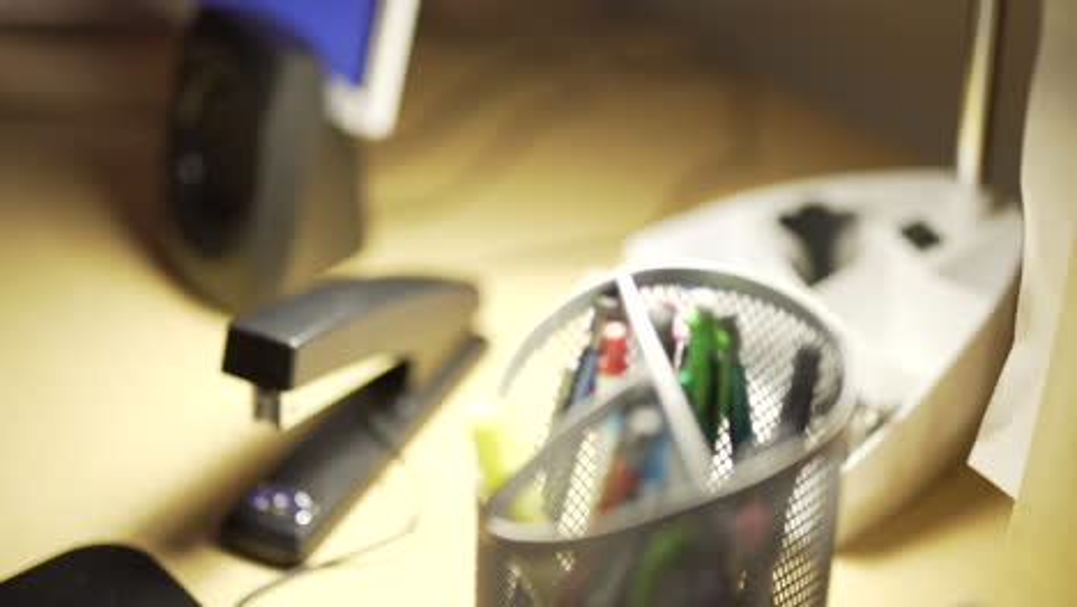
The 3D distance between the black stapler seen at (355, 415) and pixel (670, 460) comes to 225 mm.
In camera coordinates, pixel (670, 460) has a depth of 614 mm.
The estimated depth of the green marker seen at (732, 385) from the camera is 658 mm.
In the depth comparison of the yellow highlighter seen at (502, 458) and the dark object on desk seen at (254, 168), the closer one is the yellow highlighter.
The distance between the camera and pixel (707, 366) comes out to 651 mm.
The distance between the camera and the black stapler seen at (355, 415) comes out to 812 mm.
